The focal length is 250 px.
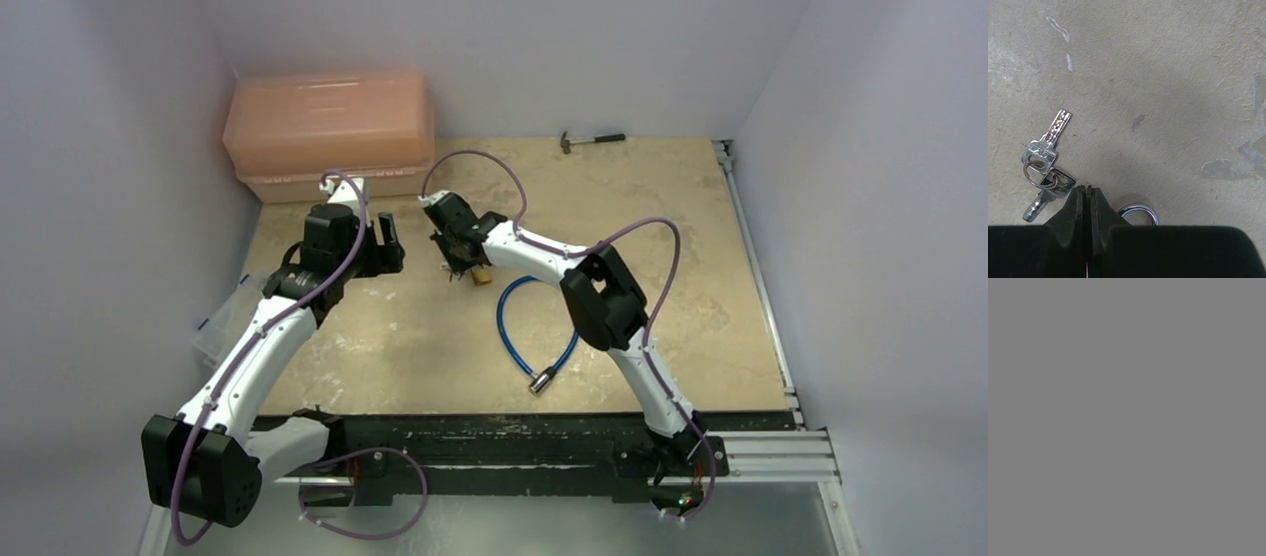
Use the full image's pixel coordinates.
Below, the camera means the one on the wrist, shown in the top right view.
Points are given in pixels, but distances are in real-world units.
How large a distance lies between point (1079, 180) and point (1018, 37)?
9.0cm

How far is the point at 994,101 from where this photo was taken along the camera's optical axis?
0.446 ft

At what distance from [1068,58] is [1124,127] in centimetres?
5.2

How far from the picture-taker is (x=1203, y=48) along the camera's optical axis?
0.155 m

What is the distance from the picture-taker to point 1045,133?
145 millimetres

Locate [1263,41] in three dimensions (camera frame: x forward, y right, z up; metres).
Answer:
(0.162, 0.080, 0.058)

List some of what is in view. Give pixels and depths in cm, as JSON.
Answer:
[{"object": "key", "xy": [1048, 142], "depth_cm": 14.6}]

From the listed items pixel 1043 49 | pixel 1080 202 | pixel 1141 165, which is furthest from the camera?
pixel 1141 165

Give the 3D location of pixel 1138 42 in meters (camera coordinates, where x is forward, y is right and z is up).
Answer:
(0.147, 0.006, 0.056)

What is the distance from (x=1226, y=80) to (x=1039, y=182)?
0.130 m

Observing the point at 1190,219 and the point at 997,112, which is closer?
the point at 997,112

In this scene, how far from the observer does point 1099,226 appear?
80 mm

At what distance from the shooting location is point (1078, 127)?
0.487ft

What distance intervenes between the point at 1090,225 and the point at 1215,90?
117 mm

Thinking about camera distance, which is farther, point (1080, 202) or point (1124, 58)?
point (1124, 58)

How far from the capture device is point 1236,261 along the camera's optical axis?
0.106 ft

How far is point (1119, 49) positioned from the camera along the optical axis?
0.145 meters

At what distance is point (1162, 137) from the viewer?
16.0 cm
